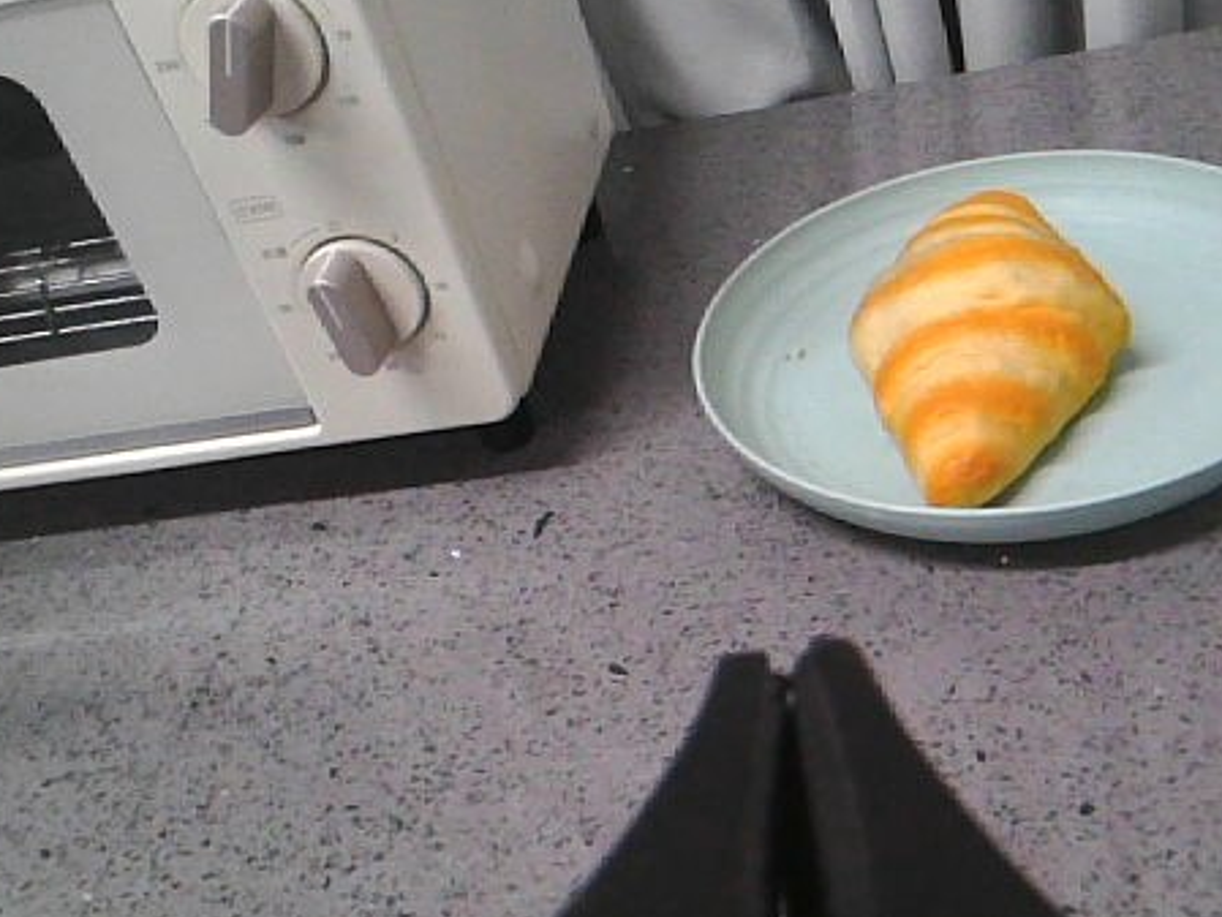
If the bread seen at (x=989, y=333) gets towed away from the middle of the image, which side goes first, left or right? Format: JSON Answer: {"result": "right"}
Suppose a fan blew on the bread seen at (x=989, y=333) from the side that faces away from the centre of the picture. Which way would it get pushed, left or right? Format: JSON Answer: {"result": "left"}
